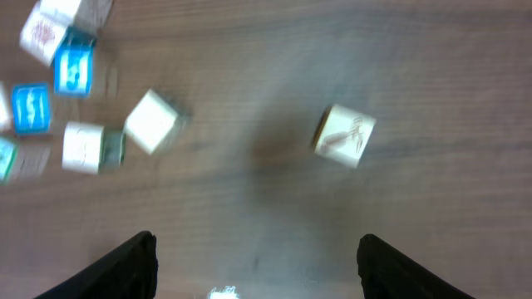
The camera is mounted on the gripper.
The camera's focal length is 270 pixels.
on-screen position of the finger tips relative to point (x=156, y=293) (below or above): above
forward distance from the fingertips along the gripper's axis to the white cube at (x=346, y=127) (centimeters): 9.8
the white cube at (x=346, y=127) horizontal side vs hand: right
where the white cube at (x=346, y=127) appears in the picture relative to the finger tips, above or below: above
